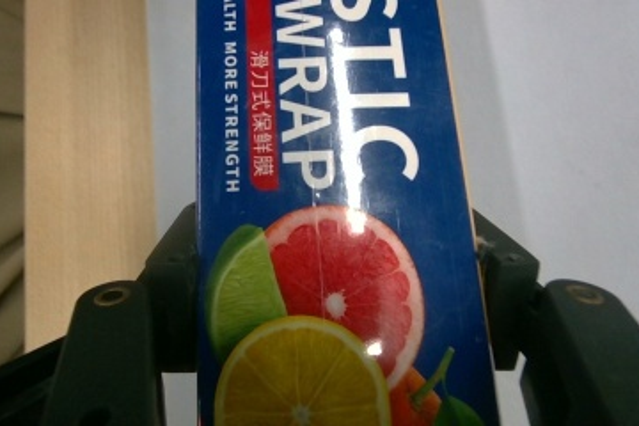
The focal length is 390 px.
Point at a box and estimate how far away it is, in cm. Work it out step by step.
Position in the image: (343, 341)
Opposite edges: (199, 213), (469, 211)
Apparent span = sqrt((469 - 199)**2 + (213 - 211)**2) = 270 px
Physical span ~ 4.6 cm
Distance = focal length * physical span / apparent span = 390 * 4.6 / 270 = 6.6 cm
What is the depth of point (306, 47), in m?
0.067
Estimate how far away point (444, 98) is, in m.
0.067
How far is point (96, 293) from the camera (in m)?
0.068
